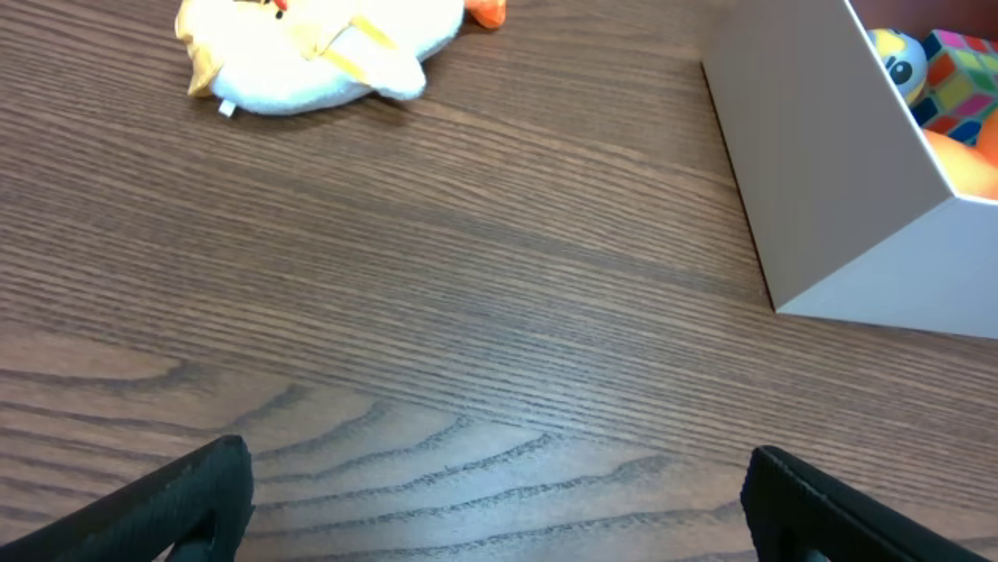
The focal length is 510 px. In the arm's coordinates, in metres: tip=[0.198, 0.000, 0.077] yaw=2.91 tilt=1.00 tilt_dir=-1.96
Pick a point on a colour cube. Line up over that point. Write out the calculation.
Colour cube: pixel (958, 102)
Spot straight below the gripper: (438, 510)
Error right in the picture ≈ 0.286 m
Error up in the picture ≈ 0.224 m
Picture right, in the arm's axes = (cos(yaw), sin(yaw)) = (cos(2.91), sin(2.91)) = (-0.973, 0.230)
Picture up, in the arm's axes = (-sin(yaw), cos(yaw)) = (-0.230, -0.973)
Move = error right × picture right + error up × picture up = 0.286 × (-0.973, 0.230) + 0.224 × (-0.230, -0.973) = (-0.330, -0.152) m
Goal = tip + move = (0.198, 0.000) + (-0.330, -0.152) = (-0.132, -0.152) m
Length of the move = √((-0.330)² + (-0.152)²) = 0.363 m
Lined up to begin with (within 0.02 m)? 0.363 ≥ 0.02, so no
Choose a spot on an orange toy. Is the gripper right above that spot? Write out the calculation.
Orange toy: pixel (969, 163)
Spot straight below the gripper: (438, 510)
Error right in the picture ≈ 0.226 m
Error up in the picture ≈ 0.145 m
Picture right, in the arm's axes = (cos(yaw), sin(yaw)) = (cos(2.91), sin(2.91)) = (-0.973, 0.230)
Picture up, in the arm's axes = (-sin(yaw), cos(yaw)) = (-0.230, -0.973)
Move = error right × picture right + error up × picture up = 0.226 × (-0.973, 0.230) + 0.145 × (-0.230, -0.973) = (-0.253, -0.089) m
Goal = tip + move = (0.198, 0.000) + (-0.253, -0.089) = (-0.055, -0.089) m
Length of the move = √((-0.253)² + (-0.089)²) = 0.268 m
Lined up (within 0.02 m)? 0.268 ≥ 0.02, so no
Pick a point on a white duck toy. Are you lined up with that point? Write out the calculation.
White duck toy: pixel (289, 55)
Spot straight below the gripper: (438, 510)
Error right in the picture ≈ -0.079 m
Error up in the picture ≈ 0.170 m
Picture right, in the arm's axes = (cos(yaw), sin(yaw)) = (cos(2.91), sin(2.91)) = (-0.973, 0.230)
Picture up, in the arm's axes = (-sin(yaw), cos(yaw)) = (-0.230, -0.973)
Move = error right × picture right + error up × picture up = -0.079 × (-0.973, 0.230) + 0.170 × (-0.230, -0.973) = (0.038, -0.184) m
Goal = tip + move = (0.198, 0.000) + (0.038, -0.184) = (0.236, -0.184) m
Length of the move = √(0.038² + (-0.184)²) = 0.188 m
Lined up (within 0.02 m)? 0.188 ≥ 0.02, so no
